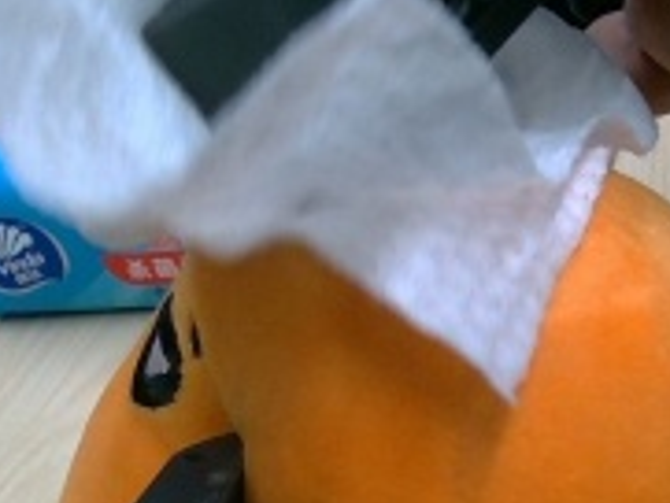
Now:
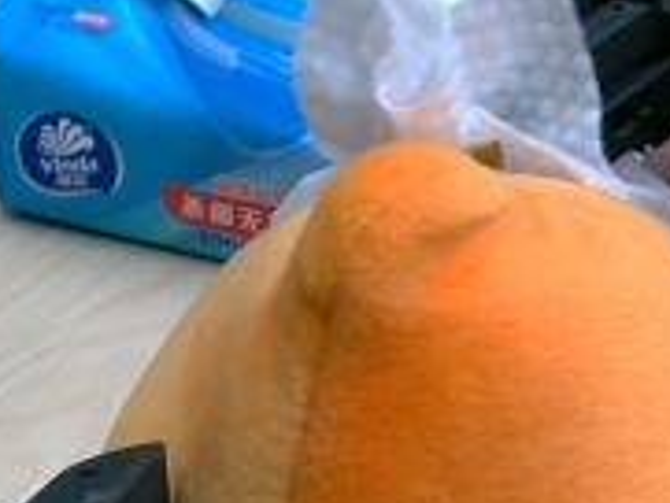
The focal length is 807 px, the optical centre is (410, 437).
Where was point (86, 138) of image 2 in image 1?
[24, 236]
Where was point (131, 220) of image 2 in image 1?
[93, 295]
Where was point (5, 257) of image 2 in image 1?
out of view
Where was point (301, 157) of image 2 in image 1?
hidden
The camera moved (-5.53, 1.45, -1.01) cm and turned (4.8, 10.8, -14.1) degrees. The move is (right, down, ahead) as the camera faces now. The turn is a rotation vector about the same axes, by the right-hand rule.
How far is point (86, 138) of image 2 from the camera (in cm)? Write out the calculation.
Match in image 1: (24, 236)
Lens distortion: small
Corrected for the turn = (24, 236) rotated by (-4.8, -10.8, 14.1) degrees = (-109, 174)
Shift in x = -109 - 86 = -195 px
Pixels from centre = -109 - 410 = -519 px
Depth = (focal length * move right - pixels from centre * move ahead) / shift = (807 * (-5.53) - (-519) * (-1.01)) / (-195) = (-4462.71 - 524.19) / (-195) = -4986.9 / (-195) = 25.6 cm
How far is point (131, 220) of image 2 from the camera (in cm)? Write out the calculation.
Match in image 1: (93, 295)
Lens distortion: small
Corrected for the turn = (93, 295) rotated by (-4.8, -10.8, 14.1) degrees = (-49, 256)
Shift in x = -49 - 131 = -180 px
Pixels from centre = -49 - 410 = -459 px
Depth = (focal length * move right - pixels from centre * move ahead) / shift = (807 * (-5.53) - (-459) * (-1.01)) / (-180) = (-4462.71 - 463.59) / (-180) = -4926.3 / (-180) = 27.4 cm
